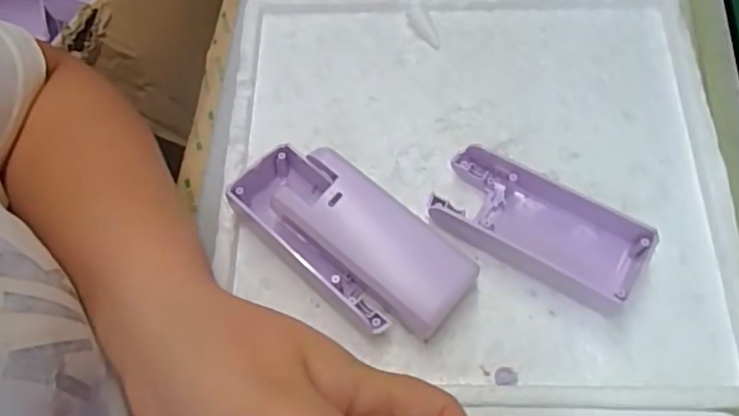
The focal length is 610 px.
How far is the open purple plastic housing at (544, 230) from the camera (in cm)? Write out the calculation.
Edge pixels: (450, 160), (649, 260)
Physical span ≈ 11.6 cm
Span in pixels = √((649 - 450)² + (260 - 160)²) = 223 px
Depth = focal length · physical span / span in pixels = 610 · 11.6 / 223 = 31.7 cm
